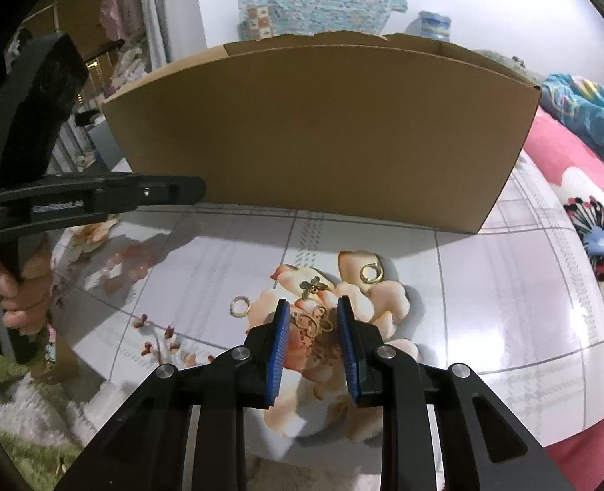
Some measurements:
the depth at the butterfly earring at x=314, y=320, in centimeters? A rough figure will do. 13
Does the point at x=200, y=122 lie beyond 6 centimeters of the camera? yes
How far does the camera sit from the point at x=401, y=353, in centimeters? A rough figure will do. 7
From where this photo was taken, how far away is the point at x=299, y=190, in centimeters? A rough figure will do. 17
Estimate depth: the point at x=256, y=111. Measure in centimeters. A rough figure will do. 12
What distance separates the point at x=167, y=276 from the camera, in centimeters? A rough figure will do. 16
